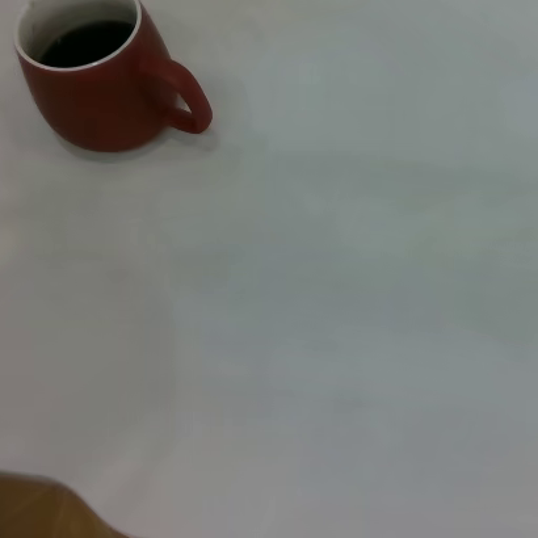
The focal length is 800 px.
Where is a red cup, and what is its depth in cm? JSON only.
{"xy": [101, 105], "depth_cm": 52.0}
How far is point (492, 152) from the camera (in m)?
0.58
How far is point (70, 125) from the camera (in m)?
0.54
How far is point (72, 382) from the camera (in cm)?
49.0
